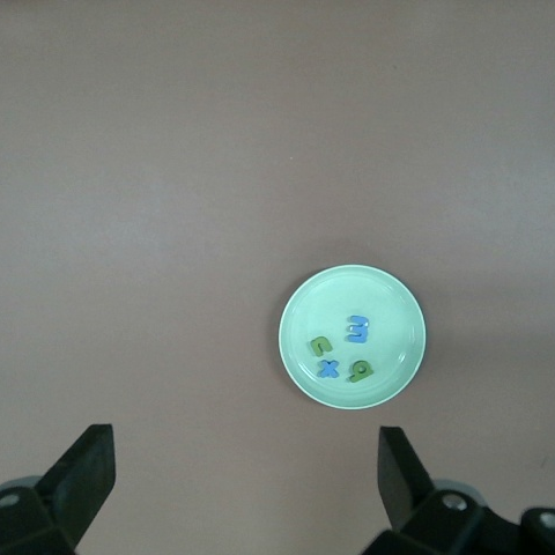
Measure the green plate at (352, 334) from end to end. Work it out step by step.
Real size: about 19.9 cm
Edges: (279, 337), (424, 337)
Size in pixels = 424 - 279 = 145 px
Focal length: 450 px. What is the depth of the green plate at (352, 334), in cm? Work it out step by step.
Distance = focal length * real size / size in pixels = 450 * 19.9 / 145 = 61.8 cm
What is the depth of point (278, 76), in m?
0.614
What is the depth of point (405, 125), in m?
0.617
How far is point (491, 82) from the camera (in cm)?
61.2
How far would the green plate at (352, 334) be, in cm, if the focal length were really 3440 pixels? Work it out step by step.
Distance = focal length * real size / size in pixels = 3440 * 19.9 / 145 = 472.1 cm
